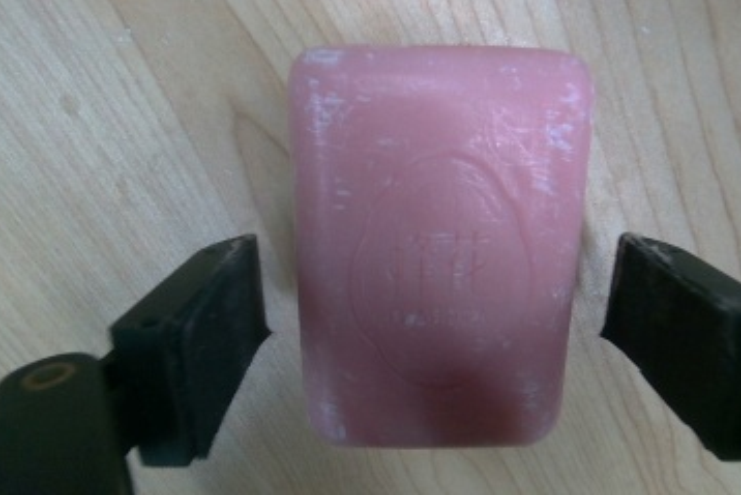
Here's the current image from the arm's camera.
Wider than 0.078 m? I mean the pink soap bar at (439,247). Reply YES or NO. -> NO
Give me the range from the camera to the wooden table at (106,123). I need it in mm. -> about 98 mm
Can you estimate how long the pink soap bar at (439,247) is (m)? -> about 0.066 m
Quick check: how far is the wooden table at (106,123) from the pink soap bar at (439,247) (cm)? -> about 7.9 cm
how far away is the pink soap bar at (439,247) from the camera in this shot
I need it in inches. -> about 3.0 in
